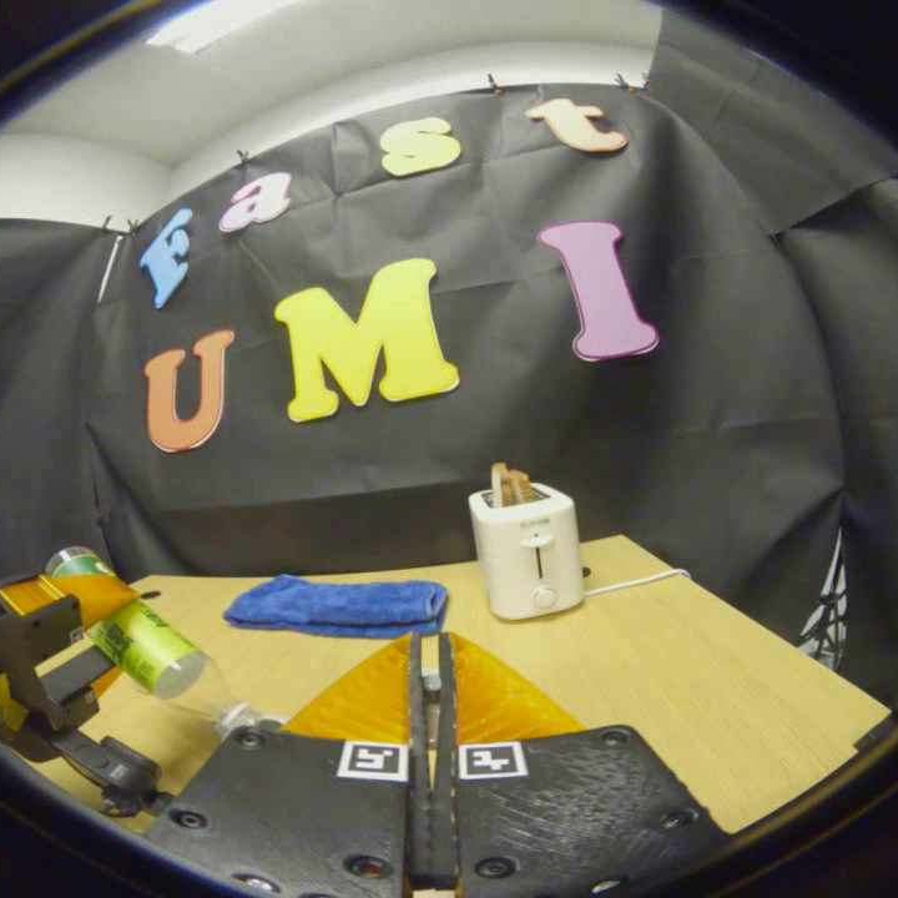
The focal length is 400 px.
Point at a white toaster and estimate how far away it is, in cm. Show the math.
Position in the image: (526, 534)
Opposite edges: (478, 558), (578, 542)
Size in pixels = √((578 - 478)² + (558 - 542)²) = 101 px
True size ≈ 12.3 cm
Distance from the camera = focal length · true size / size in pixels = 400 · 12.3 / 101 = 48.7 cm
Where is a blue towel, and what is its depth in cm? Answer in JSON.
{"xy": [327, 609], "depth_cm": 50.4}
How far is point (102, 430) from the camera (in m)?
0.838
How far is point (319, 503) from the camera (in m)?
0.733
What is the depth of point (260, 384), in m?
0.783
